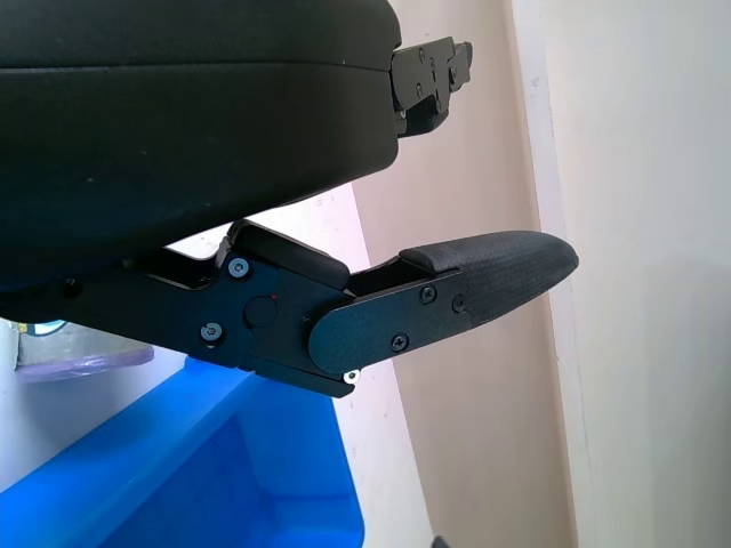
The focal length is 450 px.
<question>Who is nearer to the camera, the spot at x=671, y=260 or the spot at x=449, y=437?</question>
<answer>the spot at x=671, y=260</answer>
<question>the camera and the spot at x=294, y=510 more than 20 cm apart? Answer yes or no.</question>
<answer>yes</answer>
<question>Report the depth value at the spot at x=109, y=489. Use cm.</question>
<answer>14.5 cm</answer>
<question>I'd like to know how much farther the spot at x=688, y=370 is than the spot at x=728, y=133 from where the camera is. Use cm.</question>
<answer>10.1 cm</answer>
